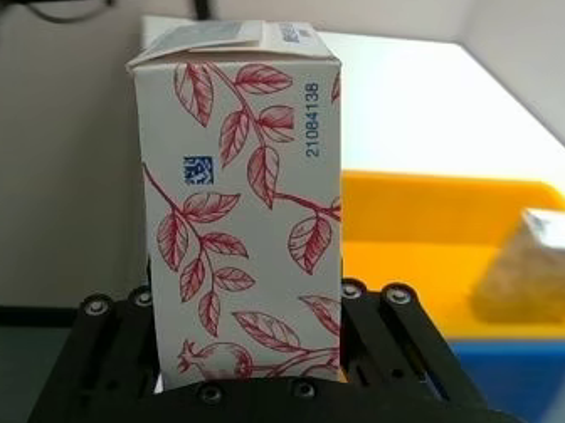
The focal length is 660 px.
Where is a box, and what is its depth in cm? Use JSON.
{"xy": [236, 96], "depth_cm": 11.9}
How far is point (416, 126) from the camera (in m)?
0.774
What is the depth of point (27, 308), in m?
1.211
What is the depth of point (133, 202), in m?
1.091
